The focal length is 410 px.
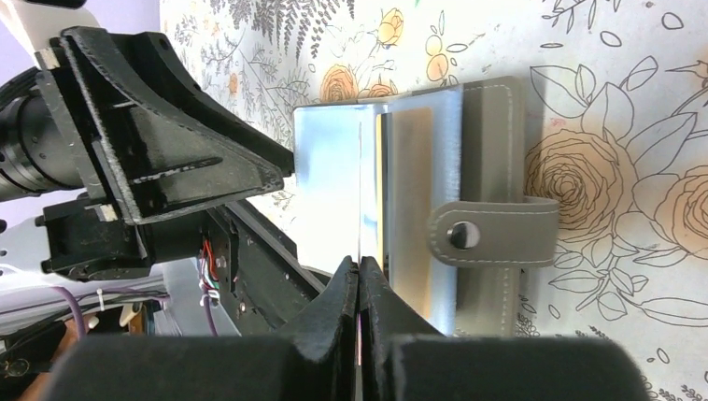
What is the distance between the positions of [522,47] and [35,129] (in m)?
0.249

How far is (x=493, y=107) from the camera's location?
13.9cm

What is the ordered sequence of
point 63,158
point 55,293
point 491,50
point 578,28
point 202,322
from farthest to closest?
1. point 55,293
2. point 202,322
3. point 63,158
4. point 491,50
5. point 578,28

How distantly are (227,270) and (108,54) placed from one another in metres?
0.270

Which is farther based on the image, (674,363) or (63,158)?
(63,158)

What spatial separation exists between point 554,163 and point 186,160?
0.182 m

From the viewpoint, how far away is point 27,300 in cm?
64.4

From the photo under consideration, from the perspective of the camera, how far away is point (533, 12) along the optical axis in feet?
0.464

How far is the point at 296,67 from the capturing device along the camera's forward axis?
0.279 meters

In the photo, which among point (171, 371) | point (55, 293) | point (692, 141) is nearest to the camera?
point (171, 371)

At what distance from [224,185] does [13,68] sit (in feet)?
1.838

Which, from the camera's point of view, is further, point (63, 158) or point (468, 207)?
point (63, 158)

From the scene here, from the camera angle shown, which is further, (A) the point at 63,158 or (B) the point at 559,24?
(A) the point at 63,158

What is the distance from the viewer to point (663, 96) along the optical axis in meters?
0.113

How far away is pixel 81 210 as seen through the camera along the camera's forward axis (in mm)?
398

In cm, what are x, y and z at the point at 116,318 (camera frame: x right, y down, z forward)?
(-74.6, 37.0, 126.0)

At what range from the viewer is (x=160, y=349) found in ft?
0.107

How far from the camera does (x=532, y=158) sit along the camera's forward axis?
0.147 m

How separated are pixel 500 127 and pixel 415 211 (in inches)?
1.65

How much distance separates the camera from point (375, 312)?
0.089 metres

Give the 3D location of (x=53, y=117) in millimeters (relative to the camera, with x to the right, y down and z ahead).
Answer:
(-155, -43, 211)

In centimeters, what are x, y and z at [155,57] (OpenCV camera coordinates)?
(-11.9, -8.6, 24.6)

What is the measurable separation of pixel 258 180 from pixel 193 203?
4.0 centimetres
